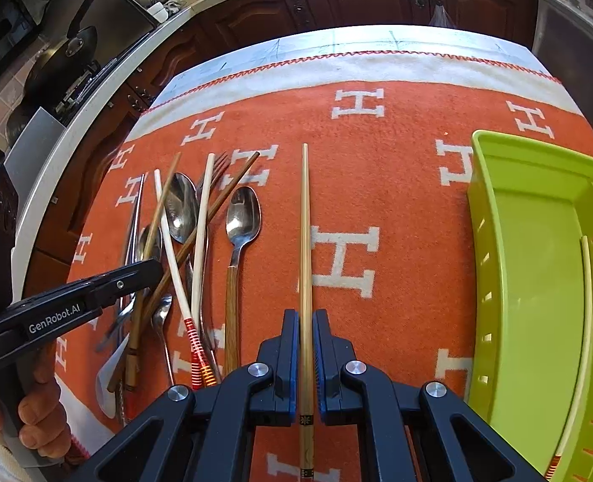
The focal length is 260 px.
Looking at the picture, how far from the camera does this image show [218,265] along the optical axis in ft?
0.684

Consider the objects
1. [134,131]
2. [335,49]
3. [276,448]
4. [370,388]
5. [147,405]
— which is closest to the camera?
[370,388]

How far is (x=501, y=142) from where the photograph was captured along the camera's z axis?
4.74 inches

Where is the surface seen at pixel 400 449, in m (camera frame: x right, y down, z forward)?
(0.024, 0.048, 0.042)

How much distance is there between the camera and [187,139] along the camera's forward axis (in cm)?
30.8

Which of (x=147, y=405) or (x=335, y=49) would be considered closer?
(x=147, y=405)

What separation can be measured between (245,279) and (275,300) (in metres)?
0.031

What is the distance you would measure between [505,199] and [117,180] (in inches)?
19.59

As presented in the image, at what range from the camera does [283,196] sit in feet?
0.706

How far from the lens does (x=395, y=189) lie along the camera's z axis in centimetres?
18.6

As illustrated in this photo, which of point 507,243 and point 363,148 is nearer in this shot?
point 507,243

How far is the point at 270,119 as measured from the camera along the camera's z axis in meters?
0.265

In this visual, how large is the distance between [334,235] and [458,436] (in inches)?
6.00

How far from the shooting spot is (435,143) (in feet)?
0.626

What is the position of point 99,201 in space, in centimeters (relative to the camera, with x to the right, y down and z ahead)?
(-33.6, -7.2, 34.4)

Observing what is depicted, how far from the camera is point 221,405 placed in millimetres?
59

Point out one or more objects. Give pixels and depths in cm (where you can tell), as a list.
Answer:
- green tray (536,286)
- light bamboo chopstick (304,227)
- wood-handled spoon (241,227): 20.8 cm

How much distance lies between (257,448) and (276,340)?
0.118 m
